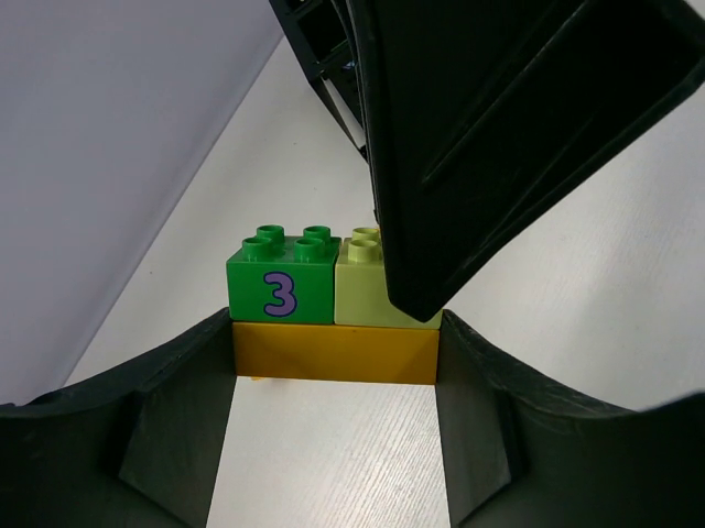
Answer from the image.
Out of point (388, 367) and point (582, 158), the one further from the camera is point (388, 367).
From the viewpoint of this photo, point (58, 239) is 54.2 cm away.
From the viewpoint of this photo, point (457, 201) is 9.3 cm away.
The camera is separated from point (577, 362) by 30.9 cm.
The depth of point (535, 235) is 35.7 cm.
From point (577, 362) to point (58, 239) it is 59.3 cm.
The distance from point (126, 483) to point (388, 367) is 7.7 cm.
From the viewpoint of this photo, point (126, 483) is 7.3 cm away.
